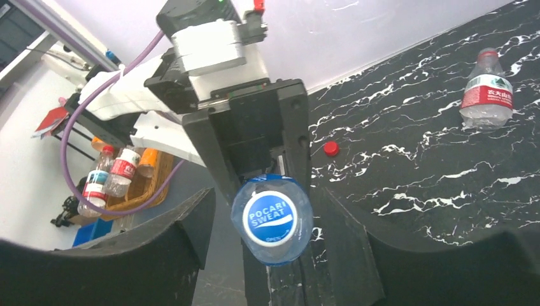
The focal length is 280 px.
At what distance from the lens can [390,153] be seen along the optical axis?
21.64 inches

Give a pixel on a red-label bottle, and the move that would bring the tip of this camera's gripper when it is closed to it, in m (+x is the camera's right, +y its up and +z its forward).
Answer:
(487,92), offset (0.374, 0.127, 0.319)

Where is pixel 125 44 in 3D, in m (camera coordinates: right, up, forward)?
(-0.350, 0.266, 0.658)

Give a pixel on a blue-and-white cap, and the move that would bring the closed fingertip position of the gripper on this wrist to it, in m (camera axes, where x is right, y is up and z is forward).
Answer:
(270, 220), offset (0.002, -0.017, 0.007)

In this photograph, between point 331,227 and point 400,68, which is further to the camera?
point 400,68

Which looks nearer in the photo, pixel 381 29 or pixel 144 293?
pixel 144 293

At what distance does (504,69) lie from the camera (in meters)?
0.530

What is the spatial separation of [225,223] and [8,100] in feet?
7.202

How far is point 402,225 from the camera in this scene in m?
0.470

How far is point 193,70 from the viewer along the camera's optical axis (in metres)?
0.184

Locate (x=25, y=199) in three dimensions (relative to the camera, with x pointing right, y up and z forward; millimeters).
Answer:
(-1658, -298, 1850)

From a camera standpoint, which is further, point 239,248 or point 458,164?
point 239,248

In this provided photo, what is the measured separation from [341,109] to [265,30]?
52.1cm

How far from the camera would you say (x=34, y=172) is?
6.340ft

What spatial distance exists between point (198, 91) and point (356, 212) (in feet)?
0.546

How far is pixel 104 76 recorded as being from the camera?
0.425 meters

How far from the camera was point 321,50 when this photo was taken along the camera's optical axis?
2.368 ft

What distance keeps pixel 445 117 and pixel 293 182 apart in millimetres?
478

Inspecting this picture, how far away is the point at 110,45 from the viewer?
2.151 feet

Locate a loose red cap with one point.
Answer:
(330, 148)
